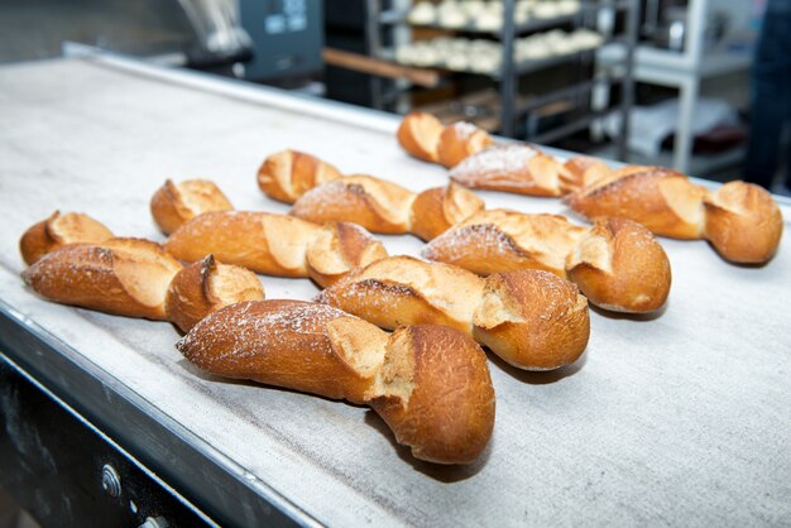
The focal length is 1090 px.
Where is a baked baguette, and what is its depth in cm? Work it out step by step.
Pixel: (358, 369)
Edge pixels: (201, 321), (492, 409)
Size in the image = √((492 - 201)² + (409 - 321)²) = 304 px
Physical size ≈ 22.6 cm
Distance = focal length · physical size / size in the image = 1090 · 22.6 / 304 = 81.0 cm
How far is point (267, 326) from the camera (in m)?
0.82
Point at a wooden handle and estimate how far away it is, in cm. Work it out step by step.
Pixel: (380, 67)
Edge pixels: (322, 54), (439, 81)
Size in the image = √((439 - 322)² + (81 - 54)²) = 120 px
Physical size ≈ 20.2 cm
Distance = focal length · physical size / size in the image = 1090 · 20.2 / 120 = 183.5 cm
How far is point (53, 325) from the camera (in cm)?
89.1
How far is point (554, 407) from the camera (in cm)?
81.9
